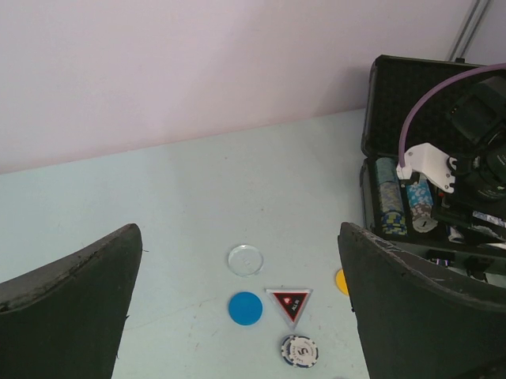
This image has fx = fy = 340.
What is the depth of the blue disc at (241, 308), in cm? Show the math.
Actual span ≈ 4.9 cm
Edges: (228, 308), (262, 308)
Span in the image = 262 - 228 = 34 px
Distance = focal length · actual span / span in the image = 340 · 4.9 / 34 = 49.0 cm
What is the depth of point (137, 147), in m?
0.754
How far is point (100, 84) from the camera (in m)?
0.631
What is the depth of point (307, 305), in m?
0.507
